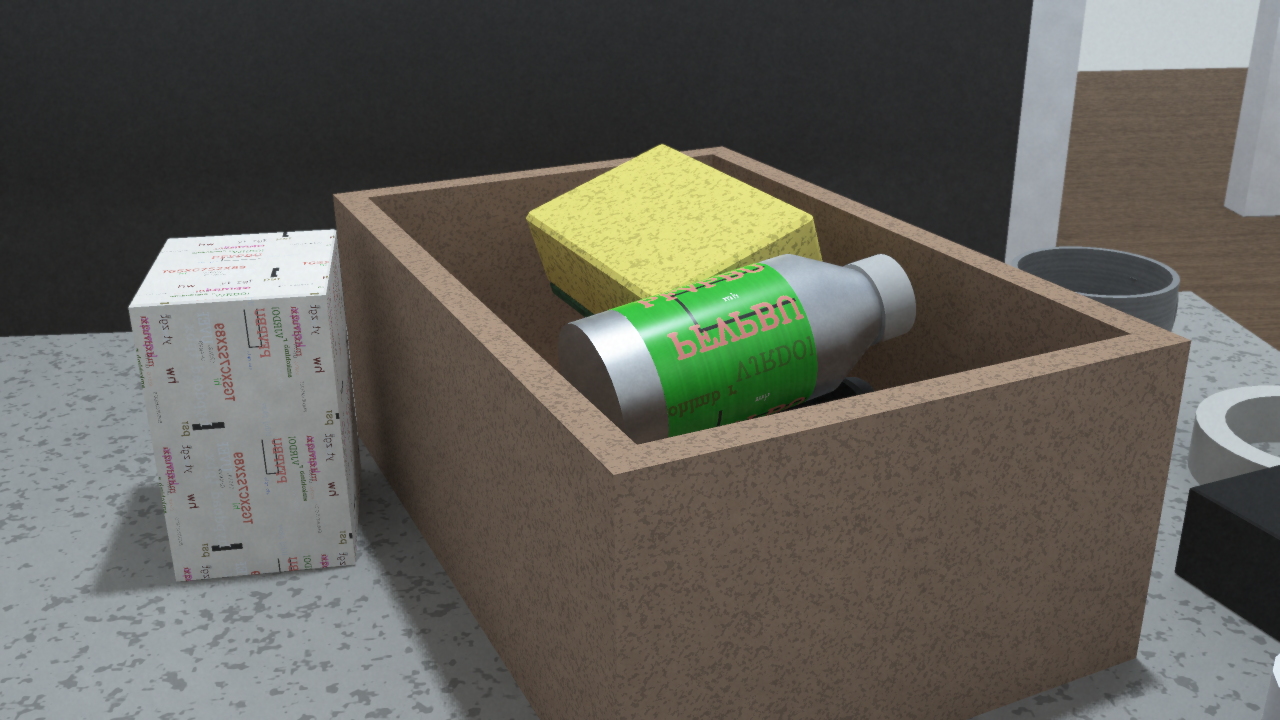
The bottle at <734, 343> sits 15.8 in from the camera.
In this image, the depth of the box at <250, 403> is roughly 18.4 in.
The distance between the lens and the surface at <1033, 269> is 24.4 in.
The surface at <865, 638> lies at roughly 14.9 in from the camera.
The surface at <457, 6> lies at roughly 39.8 in from the camera.
